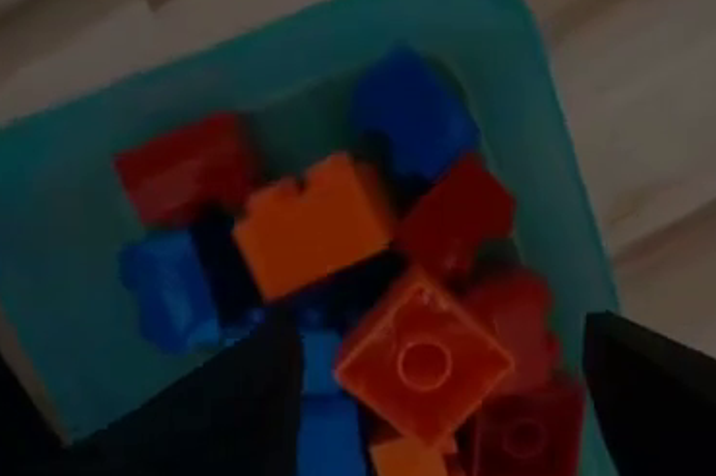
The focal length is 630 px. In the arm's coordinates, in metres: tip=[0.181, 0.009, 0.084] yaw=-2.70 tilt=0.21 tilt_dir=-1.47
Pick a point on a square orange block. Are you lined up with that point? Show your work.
Square orange block: at (424, 360)
Going straight down, the gripper lands at: (425, 284)
Offset right in the image ≈ -0.001 m
Offset up in the image ≈ -0.018 m
Image right, in the arm's axes = (cos(yaw), sin(yaw)) = (cos(-2.70), sin(-2.70)) = (-0.904, -0.427)
Image up, in the arm's axes = (-sin(yaw), cos(yaw)) = (0.427, -0.904)
Move = offset right × image right + offset up × image up = -0.001 × (-0.904, -0.427) + (-0.018) × (0.427, -0.904) = (-0.007, 0.017) m
New position = tip + move = (0.181, 0.009) + (-0.007, 0.017) = (0.174, 0.026) m
Length of the move = √((-0.007)² + 0.017²) = 0.018 m
Lined up (within 0.02 m)? 0.018 < 0.02, so yes
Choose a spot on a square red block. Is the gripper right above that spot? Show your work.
Square red block: at (529, 424)
Going straight down, the gripper lands at: (425, 284)
Offset right in the image ≈ 0.034 m
Offset up in the image ≈ -0.050 m
Image right, in the arm's axes = (cos(yaw), sin(yaw)) = (cos(-2.70), sin(-2.70)) = (-0.904, -0.427)
Image up, in the arm's axes = (-sin(yaw), cos(yaw)) = (0.427, -0.904)
Move = offset right × image right + offset up × image up = 0.034 × (-0.904, -0.427) + (-0.050) × (0.427, -0.904) = (-0.052, 0.031) m
New position = tip + move = (0.181, 0.009) + (-0.052, 0.031) = (0.129, 0.040) m
Length of the move = √((-0.052)² + 0.031²) = 0.061 m
Lined up (within 0.02 m)? 0.061 ≥ 0.02, so no
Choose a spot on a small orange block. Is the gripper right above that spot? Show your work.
Small orange block: at (314, 229)
Going straight down, the gripper lands at: (425, 284)
Offset right in the image ≈ -0.026 m
Offset up in the image ≈ 0.013 m
Image right, in the arm's axes = (cos(yaw), sin(yaw)) = (cos(-2.70), sin(-2.70)) = (-0.904, -0.427)
Image up, in the arm's axes = (-sin(yaw), cos(yaw)) = (0.427, -0.904)
Move = offset right × image right + offset up × image up = -0.026 × (-0.904, -0.427) + 0.013 × (0.427, -0.904) = (0.029, -0.001) m
New position = tip + move = (0.181, 0.009) + (0.029, -0.001) = (0.210, 0.008) m
Length of the move = √(0.029² + (-0.001)²) = 0.029 m
Lined up (within 0.02 m)? 0.029 ≥ 0.02, so no
